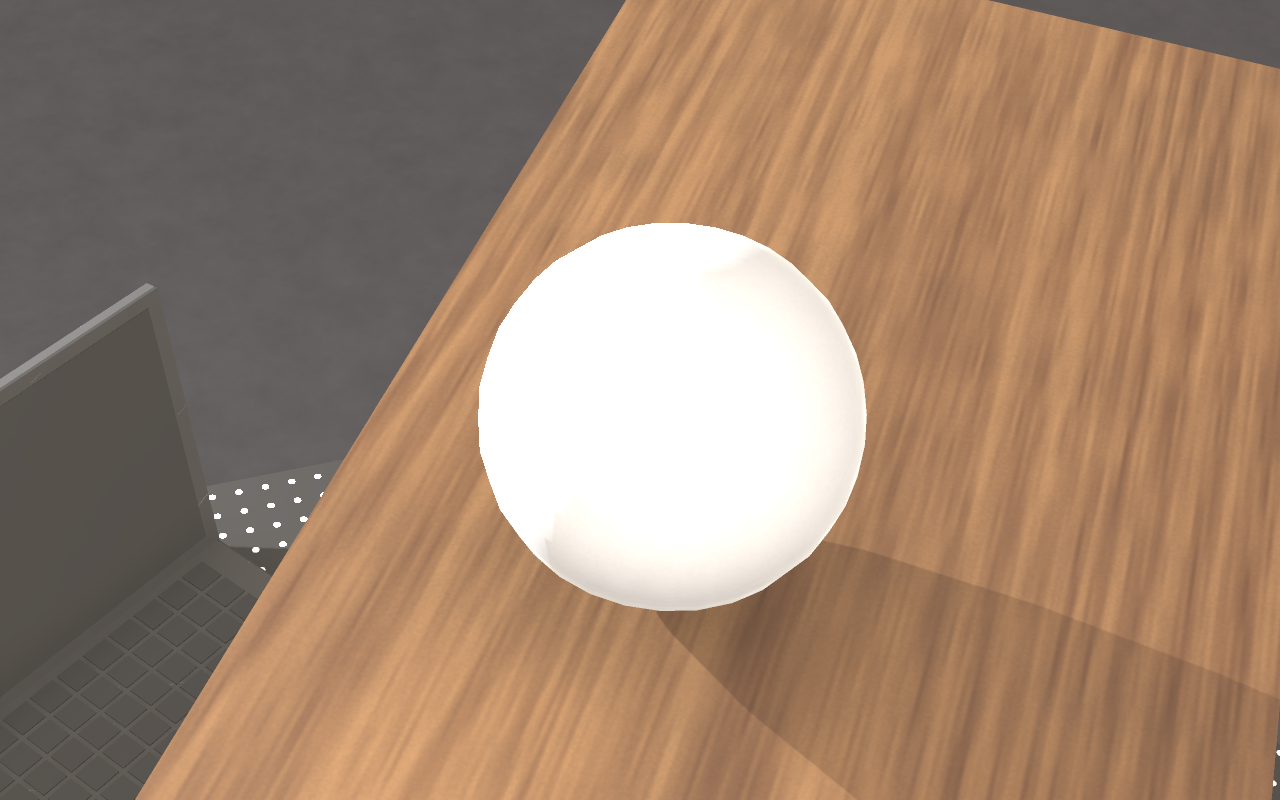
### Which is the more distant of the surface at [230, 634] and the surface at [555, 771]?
surface at [230, 634]

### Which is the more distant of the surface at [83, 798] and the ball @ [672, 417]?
surface at [83, 798]

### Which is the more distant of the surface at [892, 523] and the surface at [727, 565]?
surface at [892, 523]

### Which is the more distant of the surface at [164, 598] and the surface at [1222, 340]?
surface at [164, 598]

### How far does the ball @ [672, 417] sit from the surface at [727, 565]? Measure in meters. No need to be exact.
0.03

